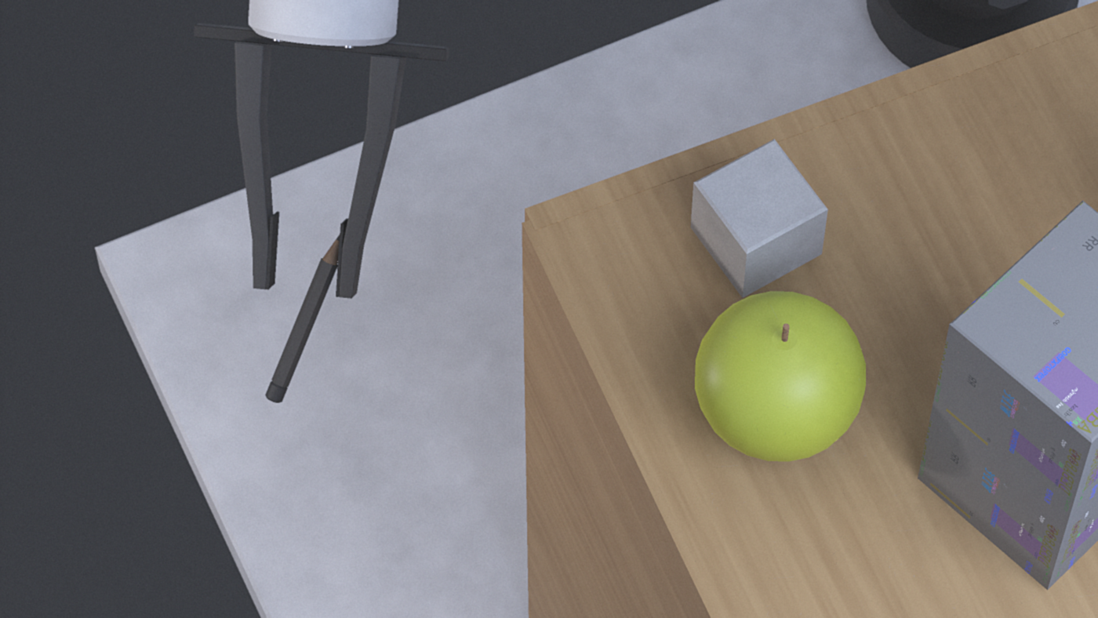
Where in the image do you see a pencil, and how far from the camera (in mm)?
[303,325], 1698 mm

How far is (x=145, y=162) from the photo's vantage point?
2741 mm

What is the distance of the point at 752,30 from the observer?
1.949 meters

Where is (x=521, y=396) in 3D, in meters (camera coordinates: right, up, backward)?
(-0.014, -0.046, -1.841)

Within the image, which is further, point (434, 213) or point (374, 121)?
point (434, 213)

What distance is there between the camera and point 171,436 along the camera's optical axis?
2.628 m

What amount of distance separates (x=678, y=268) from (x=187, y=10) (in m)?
1.449

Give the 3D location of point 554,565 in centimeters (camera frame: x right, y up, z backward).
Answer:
(0.2, -11.9, -164.6)

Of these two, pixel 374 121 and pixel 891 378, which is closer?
pixel 891 378

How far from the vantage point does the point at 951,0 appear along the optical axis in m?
1.903

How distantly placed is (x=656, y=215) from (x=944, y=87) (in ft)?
0.440

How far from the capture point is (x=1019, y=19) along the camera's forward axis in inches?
75.22

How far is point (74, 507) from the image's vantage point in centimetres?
260.1

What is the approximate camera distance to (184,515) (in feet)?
8.521

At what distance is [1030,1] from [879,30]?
84mm

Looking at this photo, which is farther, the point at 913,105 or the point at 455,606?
the point at 455,606

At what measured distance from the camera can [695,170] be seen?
4.716ft

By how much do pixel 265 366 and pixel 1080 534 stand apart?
0.631 m
